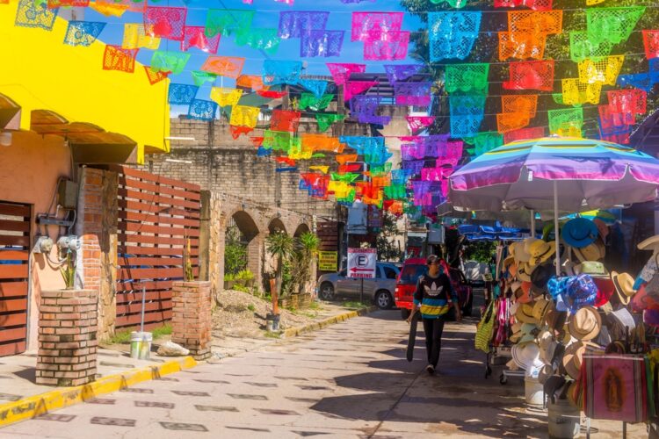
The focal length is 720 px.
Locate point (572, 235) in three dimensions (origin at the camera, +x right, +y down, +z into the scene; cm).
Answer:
(260, 17, 766)

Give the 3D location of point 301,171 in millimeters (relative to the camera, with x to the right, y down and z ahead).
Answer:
(-1325, -2293, 34250)

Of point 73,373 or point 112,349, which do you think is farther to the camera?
point 112,349

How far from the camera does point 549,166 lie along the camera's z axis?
23.6 ft

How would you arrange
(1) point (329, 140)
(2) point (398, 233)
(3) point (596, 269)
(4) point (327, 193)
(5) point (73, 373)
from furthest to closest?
(2) point (398, 233)
(4) point (327, 193)
(1) point (329, 140)
(5) point (73, 373)
(3) point (596, 269)

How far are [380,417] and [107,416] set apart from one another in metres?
2.94

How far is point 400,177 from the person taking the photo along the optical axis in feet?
76.5

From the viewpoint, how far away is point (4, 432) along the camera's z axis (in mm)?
6816

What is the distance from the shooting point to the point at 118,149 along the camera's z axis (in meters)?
12.2

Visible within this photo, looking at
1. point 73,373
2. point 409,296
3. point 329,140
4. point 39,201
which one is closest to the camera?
point 73,373

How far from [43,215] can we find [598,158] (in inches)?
332

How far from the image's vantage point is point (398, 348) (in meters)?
15.1

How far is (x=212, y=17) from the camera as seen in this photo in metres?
10.2

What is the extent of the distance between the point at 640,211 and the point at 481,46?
29.6 feet

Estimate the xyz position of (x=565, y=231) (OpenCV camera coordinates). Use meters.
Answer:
(2.54, 0.13, 7.71)

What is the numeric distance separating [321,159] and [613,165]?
28.8m

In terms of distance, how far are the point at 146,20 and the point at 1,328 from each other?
5.05 meters

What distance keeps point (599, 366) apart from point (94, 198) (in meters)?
9.33

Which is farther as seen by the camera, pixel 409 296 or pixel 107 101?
pixel 409 296

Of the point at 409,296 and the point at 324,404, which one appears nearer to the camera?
the point at 324,404

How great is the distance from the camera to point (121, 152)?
482 inches

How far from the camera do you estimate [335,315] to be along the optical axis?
75.9 feet

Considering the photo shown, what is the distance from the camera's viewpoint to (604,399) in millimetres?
5996
